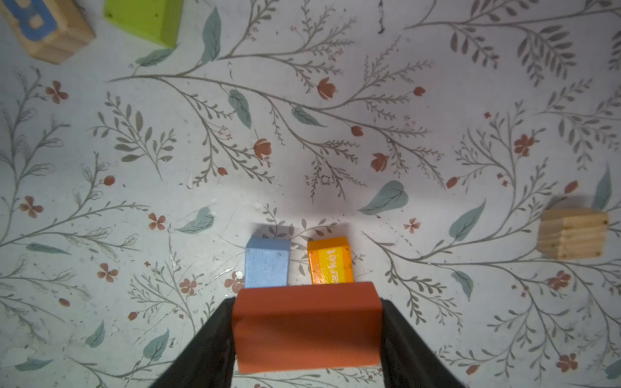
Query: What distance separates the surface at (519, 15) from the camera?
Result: Roughly 129 millimetres
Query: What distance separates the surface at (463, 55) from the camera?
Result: Roughly 133 millimetres
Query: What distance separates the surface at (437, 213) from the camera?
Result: Roughly 153 millimetres
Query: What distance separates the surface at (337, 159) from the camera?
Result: Roughly 144 millimetres
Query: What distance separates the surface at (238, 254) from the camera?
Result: Roughly 156 millimetres
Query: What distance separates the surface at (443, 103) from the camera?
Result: Roughly 138 millimetres
